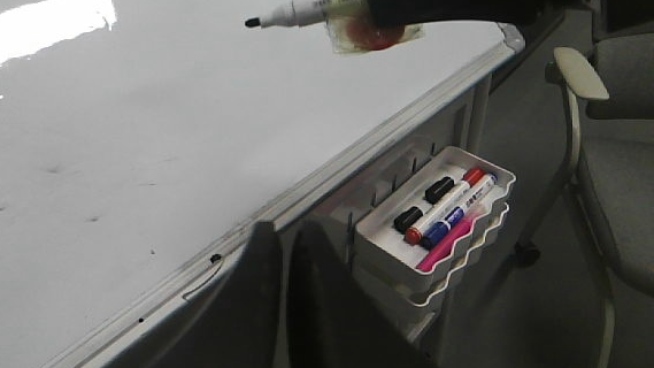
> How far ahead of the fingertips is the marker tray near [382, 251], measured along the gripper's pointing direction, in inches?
14.2 inches forward.
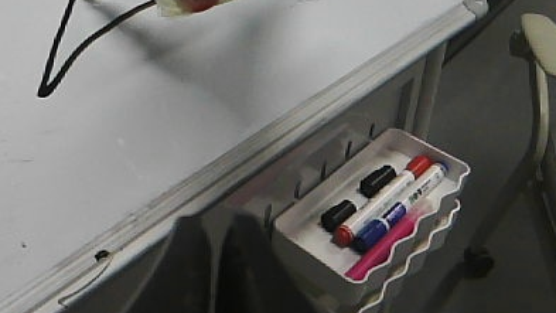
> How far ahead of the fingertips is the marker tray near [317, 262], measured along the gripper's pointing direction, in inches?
13.9 inches forward.
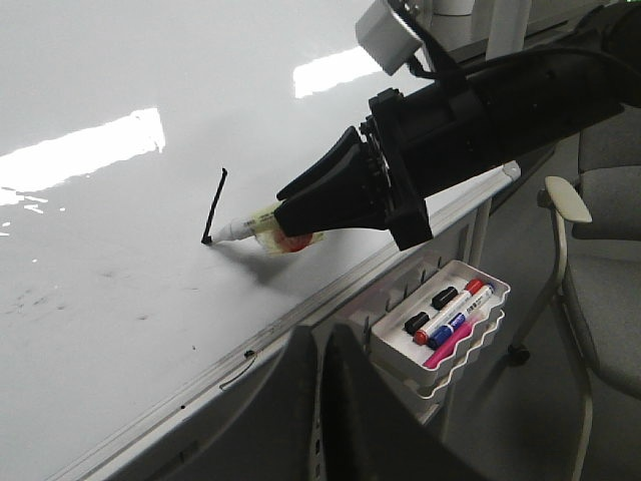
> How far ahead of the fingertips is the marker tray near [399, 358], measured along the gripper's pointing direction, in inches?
13.9 inches forward.
